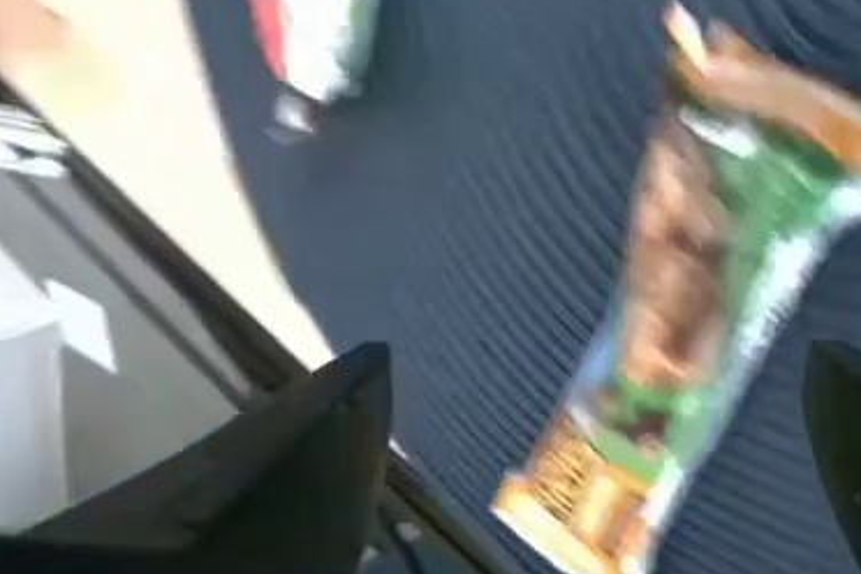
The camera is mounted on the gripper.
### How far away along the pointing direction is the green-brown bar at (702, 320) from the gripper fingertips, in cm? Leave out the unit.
3

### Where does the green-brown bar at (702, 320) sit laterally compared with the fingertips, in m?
right 0.02

